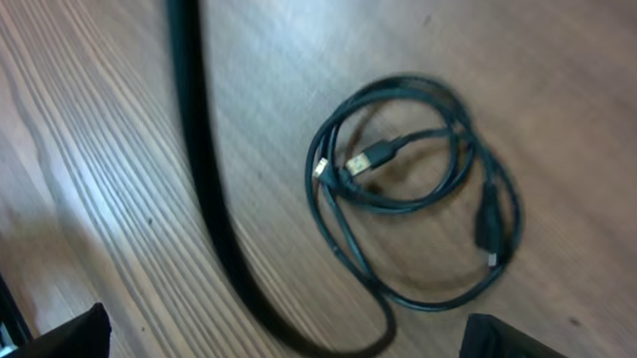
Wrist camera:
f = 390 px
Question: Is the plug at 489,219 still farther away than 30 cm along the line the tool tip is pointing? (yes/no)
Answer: No

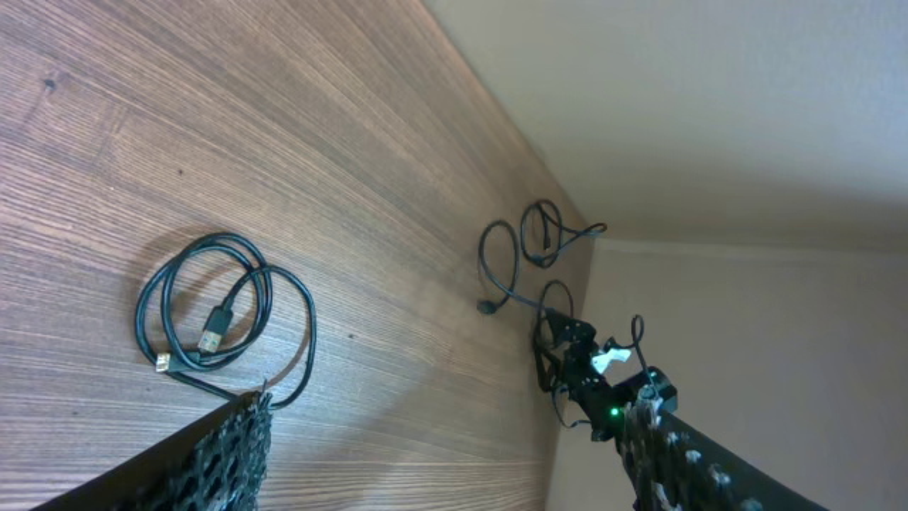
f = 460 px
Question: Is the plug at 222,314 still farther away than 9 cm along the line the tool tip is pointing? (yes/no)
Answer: Yes

